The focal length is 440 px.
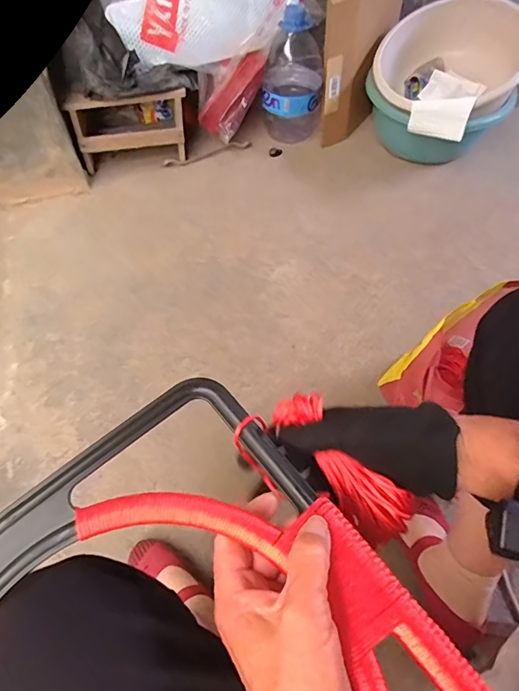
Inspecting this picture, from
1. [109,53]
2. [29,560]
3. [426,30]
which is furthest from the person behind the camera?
[426,30]

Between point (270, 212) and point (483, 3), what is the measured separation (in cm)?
64.3

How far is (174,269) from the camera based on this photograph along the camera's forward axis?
1066 millimetres

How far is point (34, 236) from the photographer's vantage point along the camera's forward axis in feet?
3.59

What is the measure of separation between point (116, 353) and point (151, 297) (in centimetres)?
17.0

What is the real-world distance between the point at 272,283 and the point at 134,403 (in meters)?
0.41

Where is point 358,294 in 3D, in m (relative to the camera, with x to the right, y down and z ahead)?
(0.219, -0.114, 0.991)

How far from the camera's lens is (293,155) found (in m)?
1.22

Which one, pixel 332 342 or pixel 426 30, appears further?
pixel 426 30

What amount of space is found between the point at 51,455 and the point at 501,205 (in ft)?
3.77

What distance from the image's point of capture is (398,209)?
1.08 m

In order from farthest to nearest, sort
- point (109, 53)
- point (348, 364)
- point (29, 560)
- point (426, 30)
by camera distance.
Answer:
point (426, 30), point (109, 53), point (348, 364), point (29, 560)

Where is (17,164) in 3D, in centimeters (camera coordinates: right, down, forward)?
(-56.9, -42.5, 102.7)

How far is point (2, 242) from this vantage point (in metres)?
1.09

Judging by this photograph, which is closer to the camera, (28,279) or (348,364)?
(348,364)

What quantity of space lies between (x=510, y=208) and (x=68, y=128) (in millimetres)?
1101

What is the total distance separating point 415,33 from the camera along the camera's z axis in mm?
1126

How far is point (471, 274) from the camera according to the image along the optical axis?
1.00 m

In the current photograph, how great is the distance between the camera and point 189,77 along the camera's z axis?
1111mm

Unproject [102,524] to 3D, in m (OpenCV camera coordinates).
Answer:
(-0.101, 0.114, 0.284)

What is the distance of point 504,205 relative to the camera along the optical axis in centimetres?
108.8

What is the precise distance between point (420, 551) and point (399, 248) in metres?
0.66

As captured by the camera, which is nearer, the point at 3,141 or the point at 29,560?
the point at 29,560
